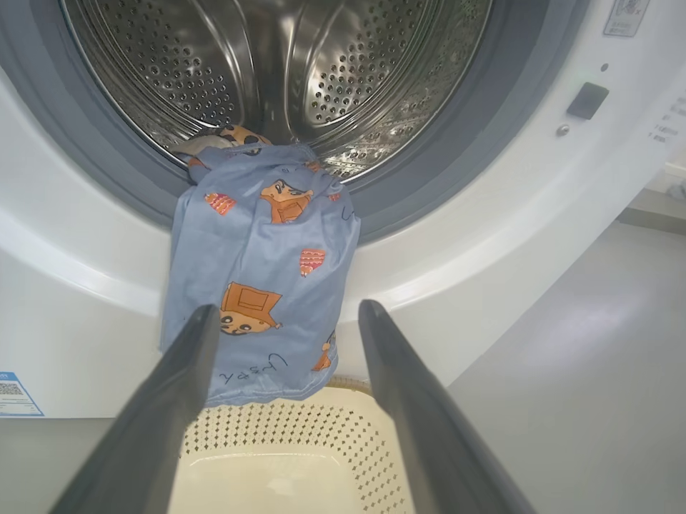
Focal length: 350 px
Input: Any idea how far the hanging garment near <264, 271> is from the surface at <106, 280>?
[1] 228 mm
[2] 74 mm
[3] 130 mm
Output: [3]
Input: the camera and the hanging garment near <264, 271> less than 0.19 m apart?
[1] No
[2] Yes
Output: [1]
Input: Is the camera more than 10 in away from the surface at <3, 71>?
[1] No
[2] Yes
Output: [1]
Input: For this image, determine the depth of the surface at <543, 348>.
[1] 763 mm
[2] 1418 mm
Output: [1]
